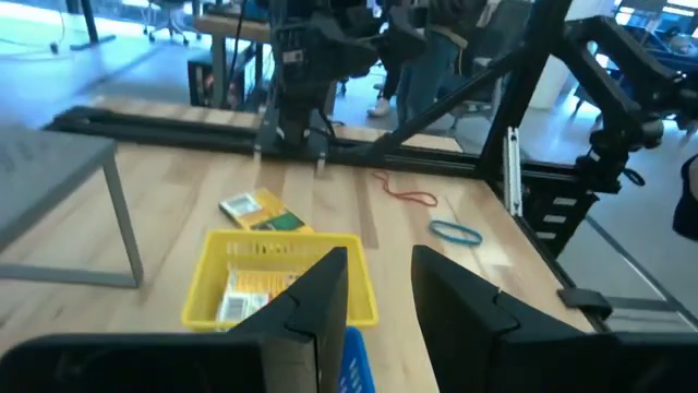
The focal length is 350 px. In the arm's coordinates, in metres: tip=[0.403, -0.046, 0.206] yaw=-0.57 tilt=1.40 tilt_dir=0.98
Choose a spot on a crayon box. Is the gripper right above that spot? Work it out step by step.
Crayon box: at (253, 289)
Going straight down, the gripper lands: below the picture
Offset right in the picture ≈ -0.077 m
Offset up in the picture ≈ 0.161 m
Picture right, in the arm's axes = (cos(yaw), sin(yaw)) = (cos(-0.57), sin(-0.57)) = (0.842, -0.540)
Picture up, in the arm's axes = (-sin(yaw), cos(yaw)) = (0.540, 0.842)
Move = offset right * picture right + offset up * picture up = -0.077 * (0.842, -0.540) + 0.161 * (0.540, 0.842) = (0.022, 0.177) m
Goal = tip + move = (0.403, -0.046) + (0.022, 0.177) = (0.425, 0.131) m
Length of the move = sqrt(0.022^2 + 0.177^2) = 0.178 m
Lined up (within 0.02 m)? 0.178 >= 0.02, so no
